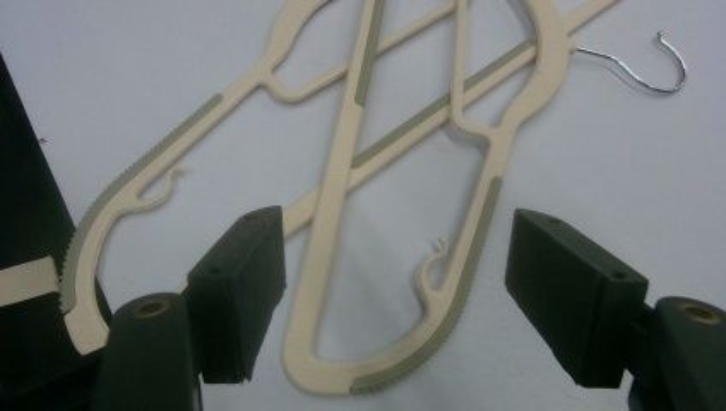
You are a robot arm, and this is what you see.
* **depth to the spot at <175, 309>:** 0.063 metres
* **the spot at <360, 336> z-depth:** 0.161 metres
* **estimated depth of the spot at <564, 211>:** 0.195 metres
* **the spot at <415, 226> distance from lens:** 0.183 metres
